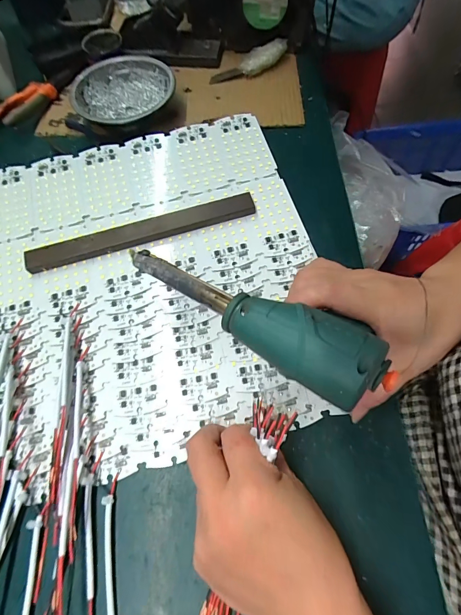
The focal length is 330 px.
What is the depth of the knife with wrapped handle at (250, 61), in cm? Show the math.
Edges: (209, 84), (287, 40)
Actual span ≈ 12.3 cm
Span in pixels = sqrt((287 - 209)^2 + (84 - 40)^2) = 90 px
Depth = focal length * actual span / span in pixels = 330 * 12.3 / 90 = 45.1 cm
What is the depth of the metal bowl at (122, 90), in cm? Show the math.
Edges: (72, 106), (173, 72)
Actual span ≈ 13.4 cm
Span in pixels = sqrt((173 - 72)^2 + (106 - 72)^2) = 107 px
Depth = focal length * actual span / span in pixels = 330 * 13.4 / 107 = 41.3 cm
